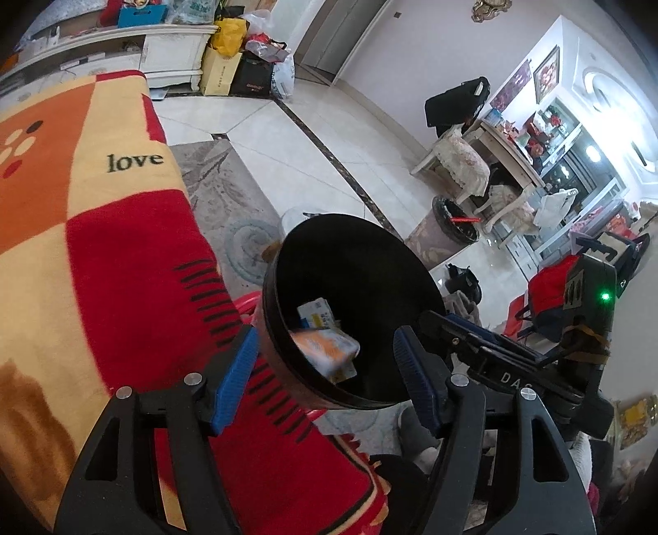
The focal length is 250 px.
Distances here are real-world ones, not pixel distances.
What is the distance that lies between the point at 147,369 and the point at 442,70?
2.858m

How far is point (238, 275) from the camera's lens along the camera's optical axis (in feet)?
2.338

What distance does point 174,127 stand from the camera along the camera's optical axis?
936 millimetres

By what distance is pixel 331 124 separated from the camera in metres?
1.700

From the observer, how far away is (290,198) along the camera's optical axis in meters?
1.008

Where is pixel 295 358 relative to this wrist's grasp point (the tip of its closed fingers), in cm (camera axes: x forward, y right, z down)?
(4.0, -2.1, 2.8)

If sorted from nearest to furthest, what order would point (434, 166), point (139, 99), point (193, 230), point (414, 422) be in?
1. point (193, 230)
2. point (139, 99)
3. point (414, 422)
4. point (434, 166)

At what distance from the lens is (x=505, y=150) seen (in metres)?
1.696

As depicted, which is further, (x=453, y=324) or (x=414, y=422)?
(x=414, y=422)

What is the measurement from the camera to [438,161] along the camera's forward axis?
84.98 inches

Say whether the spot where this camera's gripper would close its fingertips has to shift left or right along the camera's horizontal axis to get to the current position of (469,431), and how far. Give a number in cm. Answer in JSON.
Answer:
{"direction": "right", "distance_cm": 3.9}

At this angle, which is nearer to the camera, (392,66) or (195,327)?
(195,327)

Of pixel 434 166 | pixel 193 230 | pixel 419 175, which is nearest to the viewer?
pixel 193 230

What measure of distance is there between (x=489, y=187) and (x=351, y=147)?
148.1 cm

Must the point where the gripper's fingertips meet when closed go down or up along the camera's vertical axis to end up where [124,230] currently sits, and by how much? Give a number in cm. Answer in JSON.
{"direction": "up", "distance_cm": 6.1}

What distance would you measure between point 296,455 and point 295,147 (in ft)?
4.560

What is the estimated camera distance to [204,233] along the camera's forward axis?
73.0 centimetres

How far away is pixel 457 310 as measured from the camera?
0.990 metres

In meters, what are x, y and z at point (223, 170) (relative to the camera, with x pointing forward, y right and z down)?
(0.921, -0.415, -0.403)

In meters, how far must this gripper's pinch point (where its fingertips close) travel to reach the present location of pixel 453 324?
0.100

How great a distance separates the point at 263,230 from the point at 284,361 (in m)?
0.723

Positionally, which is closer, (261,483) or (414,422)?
(261,483)

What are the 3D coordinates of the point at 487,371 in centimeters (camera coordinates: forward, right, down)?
(11.8, 9.5, 5.9)

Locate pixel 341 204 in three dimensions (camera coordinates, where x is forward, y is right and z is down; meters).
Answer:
(1.152, 0.071, -0.300)

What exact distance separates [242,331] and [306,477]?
9.2 cm

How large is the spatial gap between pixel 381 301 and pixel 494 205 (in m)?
2.327

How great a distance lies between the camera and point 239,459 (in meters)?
0.098
